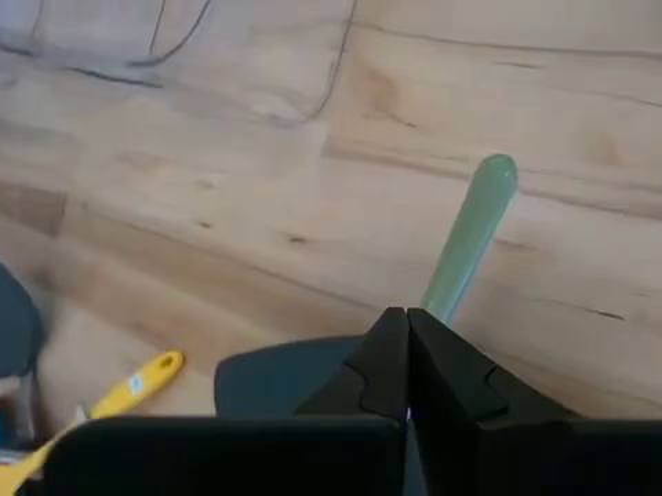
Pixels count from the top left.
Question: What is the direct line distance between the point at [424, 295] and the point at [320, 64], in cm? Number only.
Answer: 16.1

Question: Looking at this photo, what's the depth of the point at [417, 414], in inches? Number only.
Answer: 3.5

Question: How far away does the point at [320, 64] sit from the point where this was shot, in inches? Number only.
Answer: 11.0

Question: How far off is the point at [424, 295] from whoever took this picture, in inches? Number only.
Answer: 8.4

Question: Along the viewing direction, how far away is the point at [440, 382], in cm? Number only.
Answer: 7.1

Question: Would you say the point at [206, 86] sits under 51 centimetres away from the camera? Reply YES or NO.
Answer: YES

